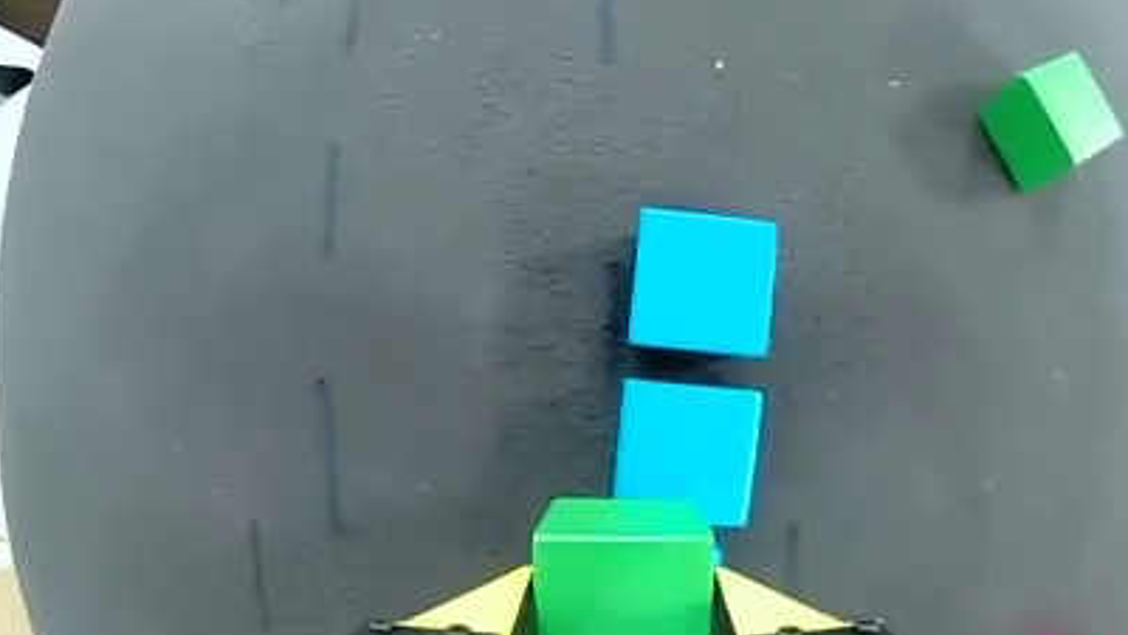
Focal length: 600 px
After img = np.fliplr(img), which side of the end blue cube at (703, 275) is the green cube at (1050, 119) on, right or left?
left
Which direction, left or right, must x grow across the image so that the green cube at (1050, 119) gets a smaller x than the end blue cube at (703, 275)?
left
If pixels are streamed from the bottom row upward, does the green cube at (1050, 119) arrive after the end blue cube at (703, 275)?
yes
